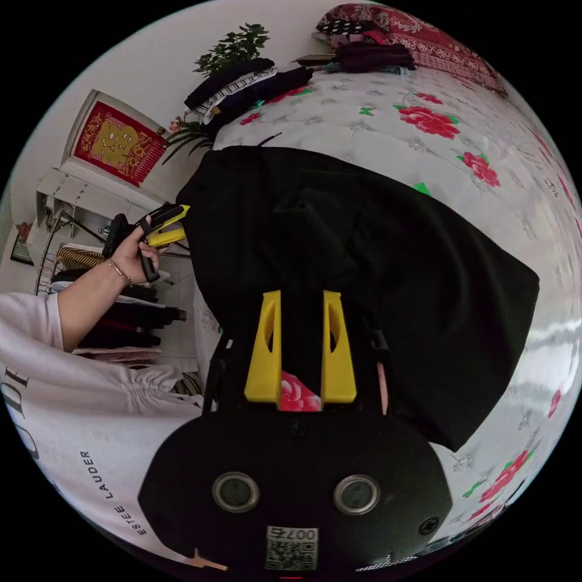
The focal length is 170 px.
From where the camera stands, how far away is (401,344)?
0.493 feet

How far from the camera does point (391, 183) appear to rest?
13.9cm

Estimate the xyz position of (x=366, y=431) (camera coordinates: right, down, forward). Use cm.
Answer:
(2.4, 4.3, 4.1)

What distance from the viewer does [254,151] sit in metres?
0.255

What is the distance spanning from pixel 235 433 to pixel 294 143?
457 mm

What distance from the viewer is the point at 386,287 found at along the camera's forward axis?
0.166m

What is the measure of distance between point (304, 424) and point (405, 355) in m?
0.153

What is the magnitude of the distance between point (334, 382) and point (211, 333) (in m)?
0.256

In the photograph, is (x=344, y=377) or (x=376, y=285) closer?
(x=344, y=377)

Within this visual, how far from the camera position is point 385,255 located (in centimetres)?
16.4

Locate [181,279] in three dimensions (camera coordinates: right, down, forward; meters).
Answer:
(-1.203, -0.196, 1.686)

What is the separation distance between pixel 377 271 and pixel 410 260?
39mm

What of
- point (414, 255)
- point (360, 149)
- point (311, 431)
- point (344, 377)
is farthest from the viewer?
point (360, 149)

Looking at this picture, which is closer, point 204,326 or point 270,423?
point 270,423

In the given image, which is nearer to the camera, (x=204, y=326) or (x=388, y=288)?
(x=388, y=288)

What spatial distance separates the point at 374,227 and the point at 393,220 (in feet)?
0.074

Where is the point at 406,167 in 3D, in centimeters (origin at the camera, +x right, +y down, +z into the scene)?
(18.5, -20.5, 18.6)

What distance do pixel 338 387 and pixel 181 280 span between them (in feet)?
6.680

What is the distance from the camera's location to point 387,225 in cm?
15.8

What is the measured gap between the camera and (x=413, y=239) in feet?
0.482

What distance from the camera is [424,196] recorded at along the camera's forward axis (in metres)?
0.128

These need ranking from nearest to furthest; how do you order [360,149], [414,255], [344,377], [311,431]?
[311,431], [344,377], [414,255], [360,149]

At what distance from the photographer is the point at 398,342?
0.152 metres
